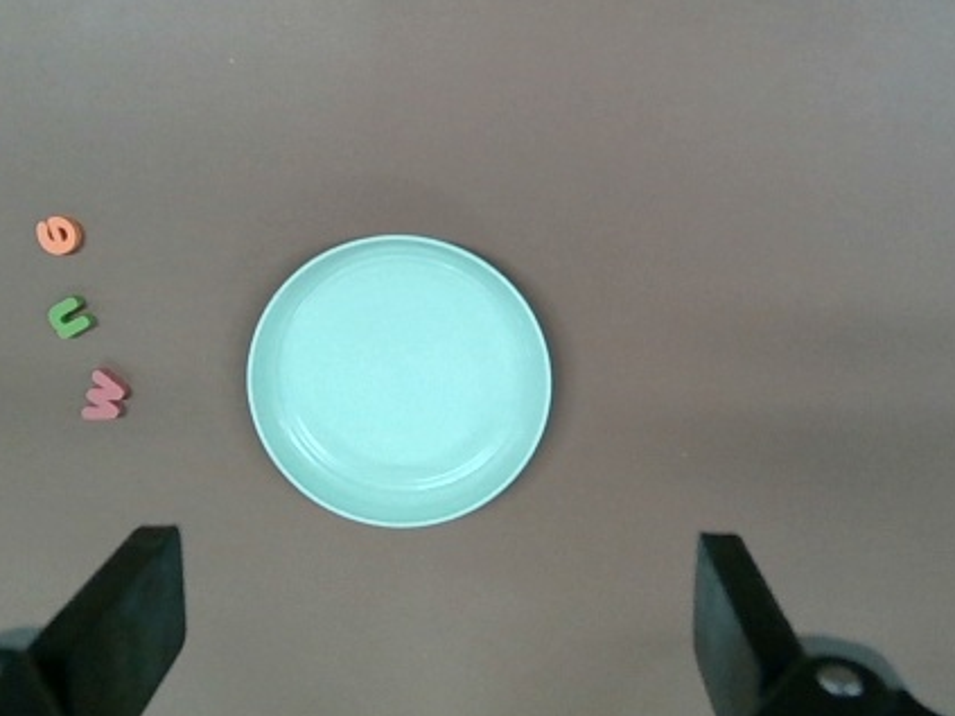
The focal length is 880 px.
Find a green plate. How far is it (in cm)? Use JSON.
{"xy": [398, 378], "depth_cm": 59.0}
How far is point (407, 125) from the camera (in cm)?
56.9
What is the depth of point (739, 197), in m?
0.572
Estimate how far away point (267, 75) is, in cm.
56.5
